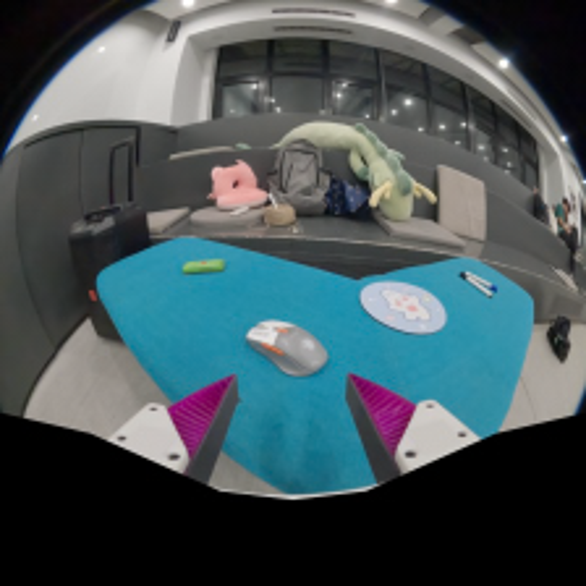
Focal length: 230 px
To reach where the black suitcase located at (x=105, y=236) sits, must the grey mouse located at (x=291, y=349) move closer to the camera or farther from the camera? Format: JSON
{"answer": "farther"}
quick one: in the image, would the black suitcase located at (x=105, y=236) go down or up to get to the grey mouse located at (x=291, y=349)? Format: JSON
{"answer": "down"}
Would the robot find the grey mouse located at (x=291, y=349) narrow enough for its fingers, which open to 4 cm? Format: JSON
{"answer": false}
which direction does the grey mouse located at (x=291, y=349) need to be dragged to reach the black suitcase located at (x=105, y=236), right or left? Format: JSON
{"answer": "left"}
